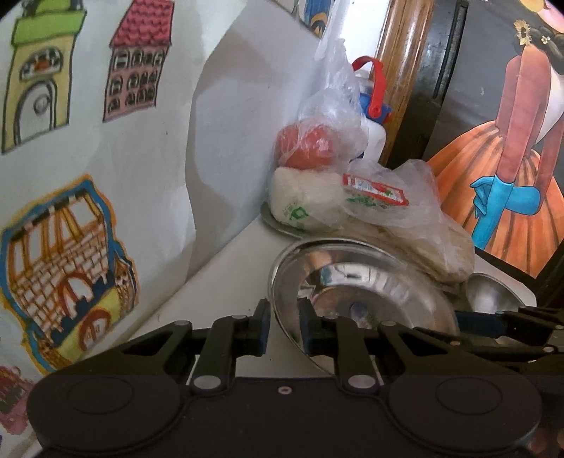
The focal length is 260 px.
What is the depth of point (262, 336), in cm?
9.9
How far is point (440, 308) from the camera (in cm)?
18.8
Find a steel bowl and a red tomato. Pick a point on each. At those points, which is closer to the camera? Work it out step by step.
Steel bowl: pixel (357, 280), depth ≈ 23.2 cm
Red tomato: pixel (314, 152), depth ≈ 29.2 cm
Depths: 23.2 < 29.2
Answer: steel bowl
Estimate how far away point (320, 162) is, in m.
0.30
